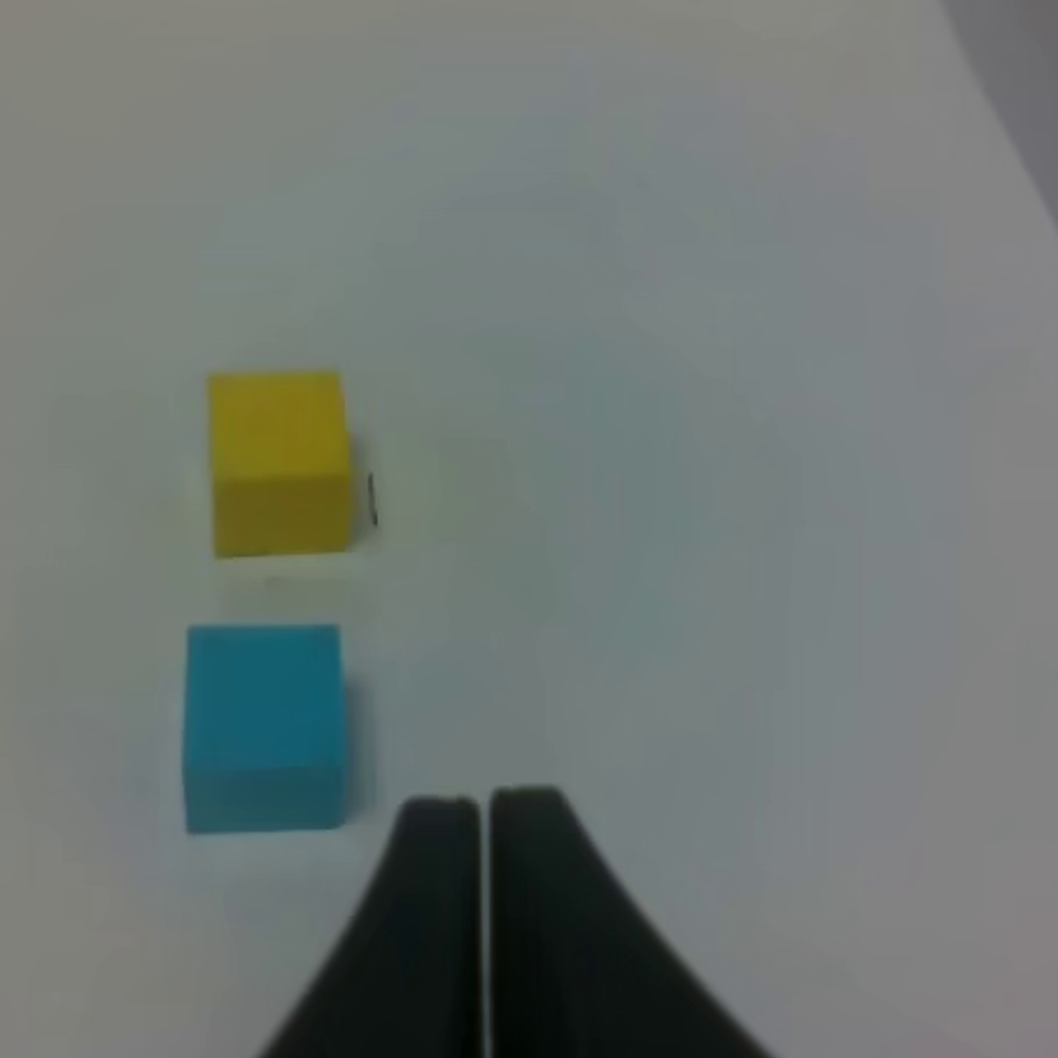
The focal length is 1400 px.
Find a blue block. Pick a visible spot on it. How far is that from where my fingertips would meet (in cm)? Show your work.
Where the fingertips would meet: pixel (469, 875), depth ≈ 12.0 cm
Blue block: pixel (266, 697), depth ≈ 34.3 cm
Ahead = object depth − fingertip depth = 34.3 − 12.0 = 22.3 cm
Right of the fingertips ≈ -4.1 cm
Down from the fingertips ≈ 1.4 cm
Straight-line distance = √(ahead² + right² + down²) = √(22.3² + (-4.1)² + 1.4²) = 22.7 cm
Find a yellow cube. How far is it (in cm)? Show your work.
Position in the image: (283, 453)
Edge pixels: (277, 373), (285, 552)
Span in the image = √((285 − 277)² + (552 − 373)²) = 179 px
Physical span ≈ 5.2 cm
Depth = focal length × physical span / span in the image = 1400 × 5.2 / 179 = 40.7 cm
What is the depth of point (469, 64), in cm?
57.4
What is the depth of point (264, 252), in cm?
49.4
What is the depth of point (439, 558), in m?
0.418
